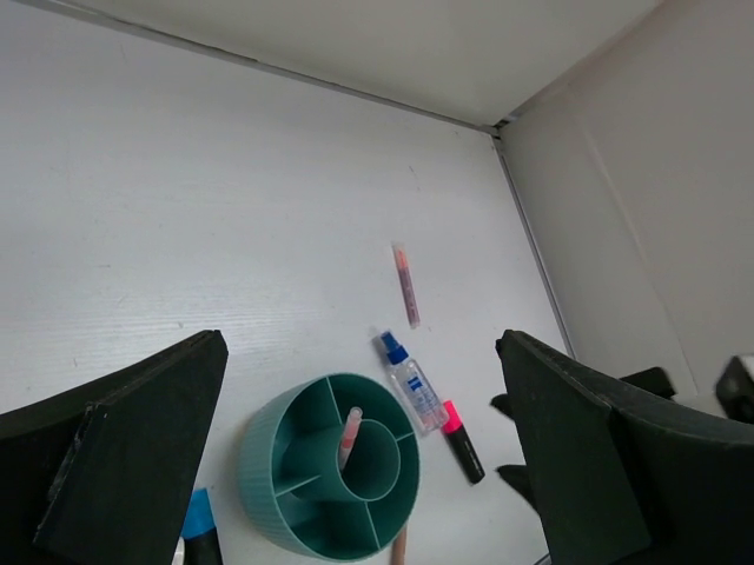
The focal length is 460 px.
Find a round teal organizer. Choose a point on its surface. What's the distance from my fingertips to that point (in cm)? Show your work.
Where the fingertips would meet: pixel (362, 339), depth ≈ 14.9 cm
Round teal organizer: pixel (318, 511), depth ≈ 41.5 cm
Ahead = object depth − fingertip depth = 41.5 − 14.9 = 26.6 cm
Right of the fingertips ≈ -5.0 cm
Down from the fingertips ≈ 18.5 cm
Total distance = √(ahead² + right² + down²) = √(26.6² + (-5.0)² + 18.5²) = 32.8 cm
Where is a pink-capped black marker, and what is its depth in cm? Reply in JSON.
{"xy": [454, 430], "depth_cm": 56.9}
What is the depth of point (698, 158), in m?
0.721
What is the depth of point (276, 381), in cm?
46.7
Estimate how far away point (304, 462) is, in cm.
38.2
